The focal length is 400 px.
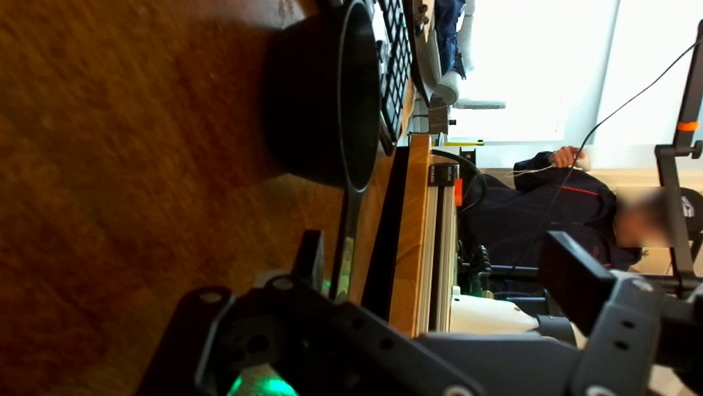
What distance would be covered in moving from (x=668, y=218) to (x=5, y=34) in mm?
926

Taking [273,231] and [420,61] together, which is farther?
[420,61]

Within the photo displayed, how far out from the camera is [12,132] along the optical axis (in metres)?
0.083

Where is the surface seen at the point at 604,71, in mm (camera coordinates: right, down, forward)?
(2059, -1059, 3327)

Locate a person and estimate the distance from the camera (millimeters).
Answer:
(549,220), 1402 millimeters

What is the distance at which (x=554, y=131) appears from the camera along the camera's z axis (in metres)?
3.607

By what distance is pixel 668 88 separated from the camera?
2.990m

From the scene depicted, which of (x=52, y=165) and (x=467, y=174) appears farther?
(x=467, y=174)

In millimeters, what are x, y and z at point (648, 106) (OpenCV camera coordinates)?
(2243, -707, 3078)

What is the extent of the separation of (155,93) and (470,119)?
3.913 m

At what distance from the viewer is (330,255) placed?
0.277m

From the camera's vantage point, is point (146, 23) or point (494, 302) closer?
point (146, 23)

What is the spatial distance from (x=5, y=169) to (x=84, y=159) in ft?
0.058

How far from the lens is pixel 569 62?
3.372 metres

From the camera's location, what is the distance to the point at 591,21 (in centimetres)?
321.2

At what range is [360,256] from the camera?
35.7 centimetres

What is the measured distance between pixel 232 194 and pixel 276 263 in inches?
2.08

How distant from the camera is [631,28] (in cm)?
312.4

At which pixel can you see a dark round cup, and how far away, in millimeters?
(307, 99), 171 millimeters
